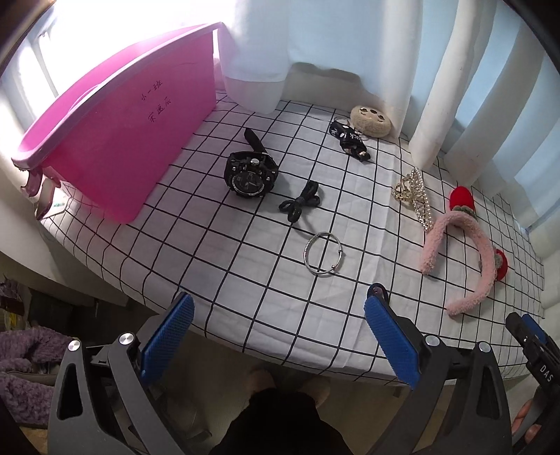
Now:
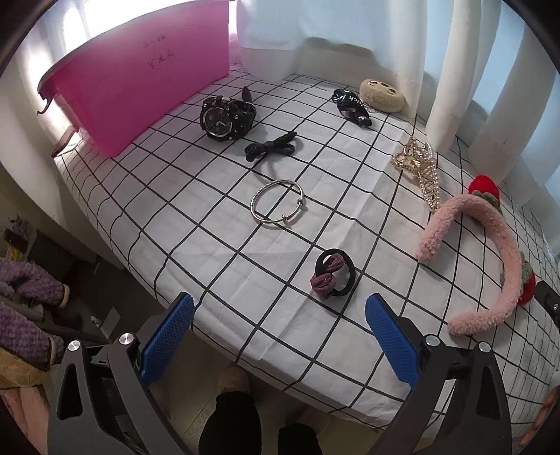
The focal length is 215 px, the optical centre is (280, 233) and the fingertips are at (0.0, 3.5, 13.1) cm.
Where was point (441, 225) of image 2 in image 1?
[435, 245]
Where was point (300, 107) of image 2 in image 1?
[305, 147]
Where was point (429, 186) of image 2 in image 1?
[421, 207]
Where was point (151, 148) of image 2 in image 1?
[175, 211]
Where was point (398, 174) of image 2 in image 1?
[398, 204]
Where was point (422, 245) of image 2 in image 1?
[425, 263]
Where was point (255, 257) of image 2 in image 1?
[322, 302]
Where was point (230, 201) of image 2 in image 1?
[286, 261]
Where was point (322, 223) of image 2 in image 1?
[358, 264]
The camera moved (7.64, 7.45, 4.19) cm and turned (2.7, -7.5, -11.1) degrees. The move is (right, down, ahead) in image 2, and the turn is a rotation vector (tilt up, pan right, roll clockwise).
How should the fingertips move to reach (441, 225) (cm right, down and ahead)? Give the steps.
Match in image 1: (435, 245)
Lens distortion: too large to triangulate
Depth ≈ 15.7 cm
Right of the camera ≈ 14.7 cm
Down from the camera ≈ -0.8 cm
Offset = (right, down, depth) - fingertips = (14.7, -0.8, 15.7) - (0.0, 3.5, 13.1) = (14.7, -4.3, 2.6) cm
Would closing now pinch that exact spot? no
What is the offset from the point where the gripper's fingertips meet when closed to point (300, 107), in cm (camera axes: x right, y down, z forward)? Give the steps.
Match in image 1: (305, 147)
Lens distortion: too large to triangulate
Depth ≈ 27.0 cm
Right of the camera ≈ 2.8 cm
Down from the camera ≈ -18.2 cm
Offset = (right, down, depth) - fingertips = (2.8, -18.2, 27.0) - (0.0, 3.5, 13.1) = (2.8, -21.7, 13.9) cm
Would closing now pinch that exact spot? no
